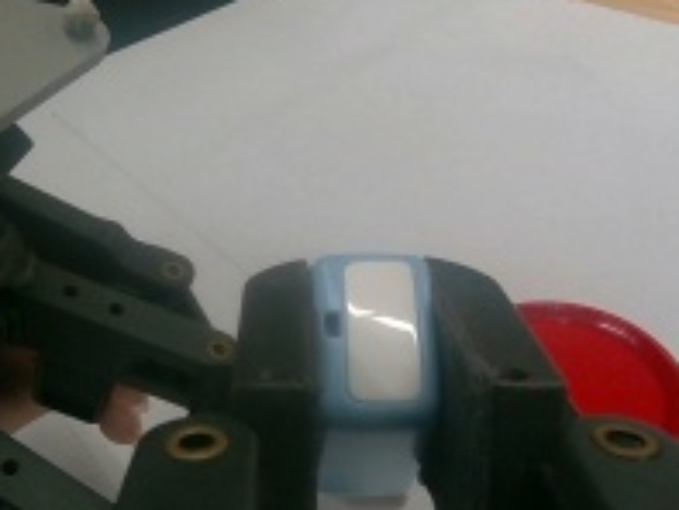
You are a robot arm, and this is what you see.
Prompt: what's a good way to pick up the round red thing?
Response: grip it gently by its raised rim and keep it level as you lift.

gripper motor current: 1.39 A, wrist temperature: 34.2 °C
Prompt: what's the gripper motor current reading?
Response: 1.39 A

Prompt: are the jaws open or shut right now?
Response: closed on a light blue object

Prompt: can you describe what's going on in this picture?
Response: a dark gripper is holding a light blue plastic item with a shiny white panel over a white surface. a round red dish-like object sits off to the right, partly hidden by the gripper. on the left there are more dark mechanical parts and what looks like someone's fingers.

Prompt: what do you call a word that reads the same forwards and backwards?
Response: it's called a palindrome, like 'level'.

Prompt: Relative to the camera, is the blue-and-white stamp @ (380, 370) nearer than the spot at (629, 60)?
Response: Yes

